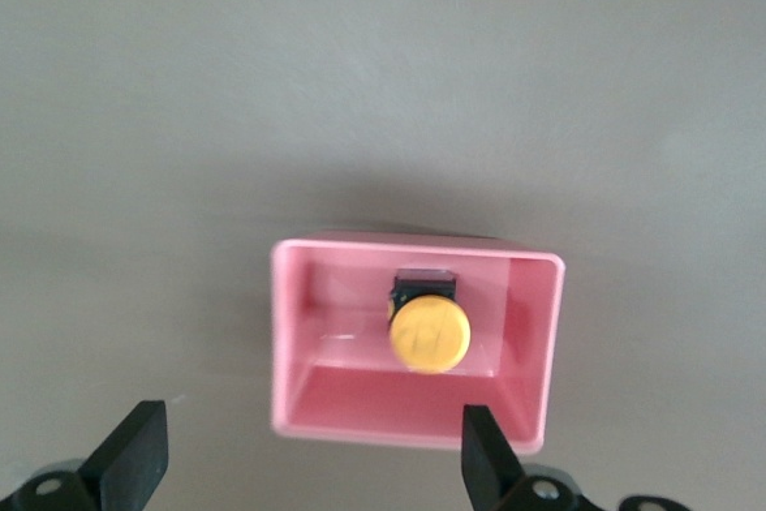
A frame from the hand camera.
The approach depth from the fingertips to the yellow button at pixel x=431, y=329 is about 0.087 metres.
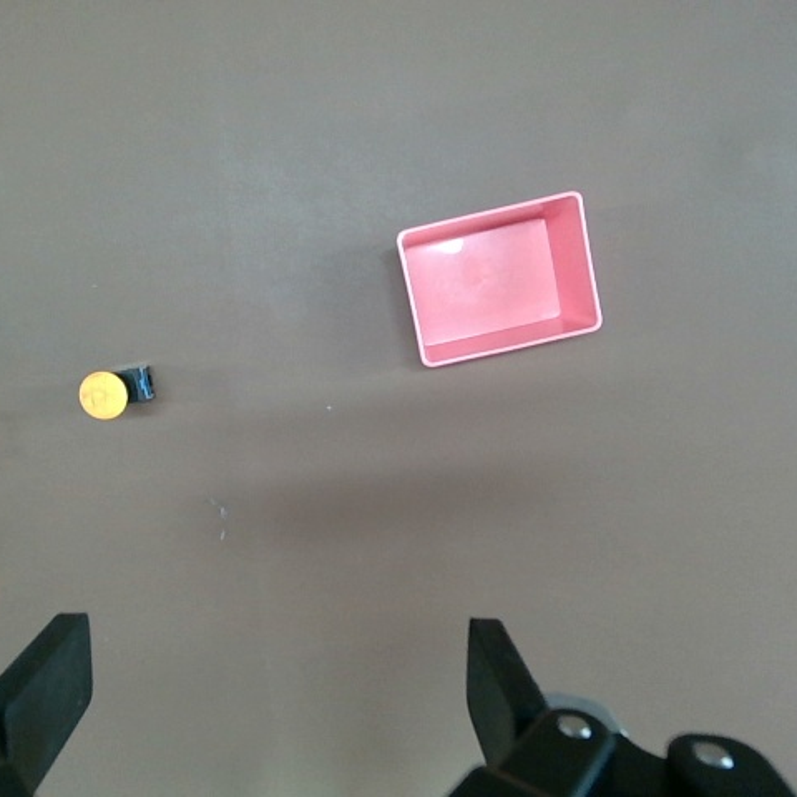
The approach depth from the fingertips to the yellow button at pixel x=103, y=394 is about 0.358 metres.
